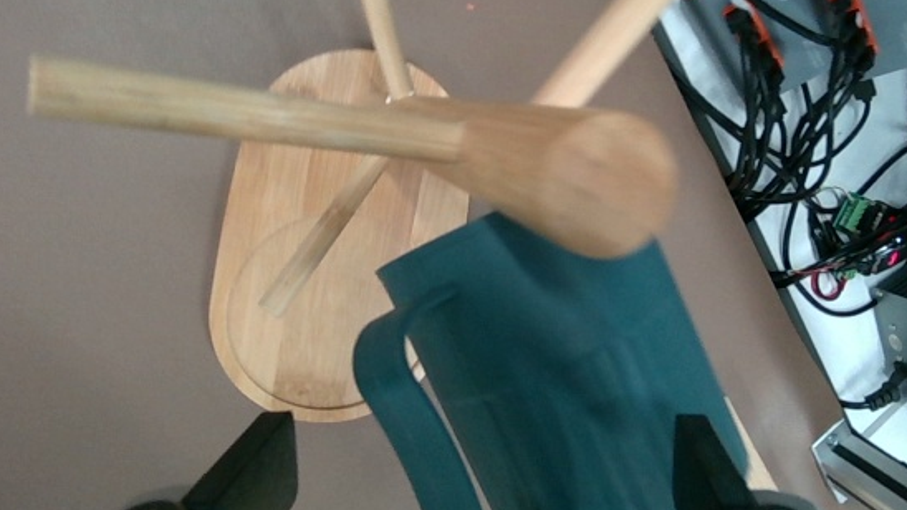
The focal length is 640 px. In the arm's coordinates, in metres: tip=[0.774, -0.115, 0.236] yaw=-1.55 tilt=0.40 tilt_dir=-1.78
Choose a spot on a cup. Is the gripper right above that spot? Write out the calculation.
Cup: pixel (570, 368)
Where the gripper would land: (482, 447)
Gap right in the image ≈ 0.019 m
Gap up in the image ≈ 0.025 m
Image right, in the arm's axes = (cos(yaw), sin(yaw)) = (cos(-1.55), sin(-1.55)) = (0.021, -1.000)
Image up, in the arm's axes = (-sin(yaw), cos(yaw)) = (1.000, 0.021)
Move = gap right × image right + gap up × image up = 0.019 × (0.021, -1.000) + 0.025 × (1.000, 0.021) = (0.025, -0.018) m
Goal = tip + move = (0.774, -0.115) + (0.025, -0.018) = (0.799, -0.133) m
Distance to move = √(0.025² + (-0.018)²) = 0.031 m
Lined up (within 0.02 m)? 0.031 ≥ 0.02, so no
